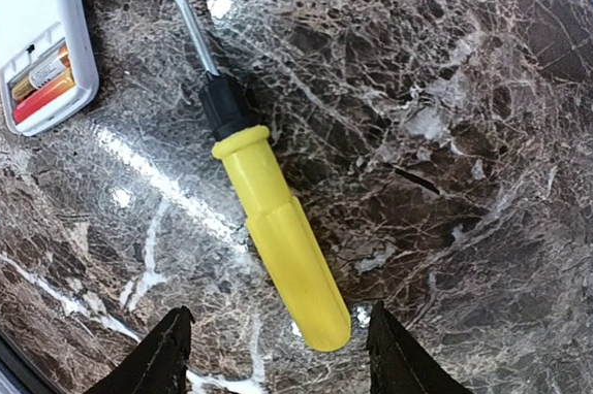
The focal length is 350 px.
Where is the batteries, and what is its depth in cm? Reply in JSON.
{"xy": [43, 85], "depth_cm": 12.6}
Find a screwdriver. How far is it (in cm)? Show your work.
Location: (269, 221)
Opposite edges: (225, 169), (271, 148)
Size in the image = √((271 − 225)² + (169 − 148)²) = 51 px
Actual size ≈ 1.6 cm
Distance = focal length × actual size ÷ size in the image = 350 × 1.6 ÷ 51 = 11.0 cm
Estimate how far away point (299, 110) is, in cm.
11.7
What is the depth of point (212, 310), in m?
0.130
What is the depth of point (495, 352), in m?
0.108
